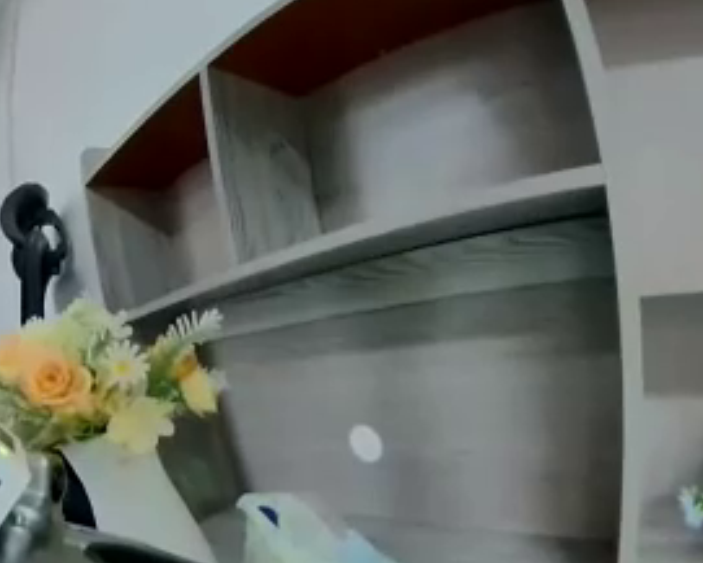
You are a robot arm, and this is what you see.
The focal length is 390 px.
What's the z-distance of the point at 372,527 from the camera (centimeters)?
43.7cm
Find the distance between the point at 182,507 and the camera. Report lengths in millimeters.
287mm
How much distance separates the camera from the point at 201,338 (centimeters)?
28.4cm
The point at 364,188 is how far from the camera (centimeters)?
44.1cm
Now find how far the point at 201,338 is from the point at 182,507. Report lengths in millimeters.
149mm
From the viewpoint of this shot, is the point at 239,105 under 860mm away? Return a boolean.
true
